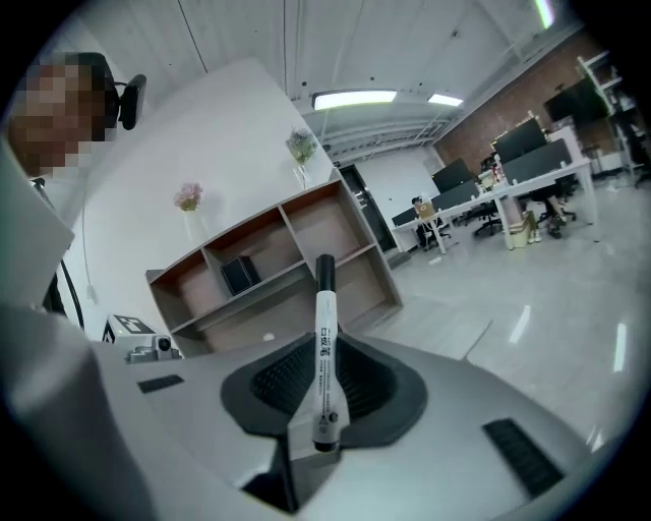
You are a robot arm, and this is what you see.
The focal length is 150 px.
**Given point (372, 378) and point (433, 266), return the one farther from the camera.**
Point (433, 266).

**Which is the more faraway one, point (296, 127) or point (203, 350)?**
Point (296, 127).

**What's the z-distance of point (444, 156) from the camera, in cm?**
Roughly 307.3 cm.

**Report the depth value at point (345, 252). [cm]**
Roughly 63.1 cm.

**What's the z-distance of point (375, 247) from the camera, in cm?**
Roughly 54.5 cm.

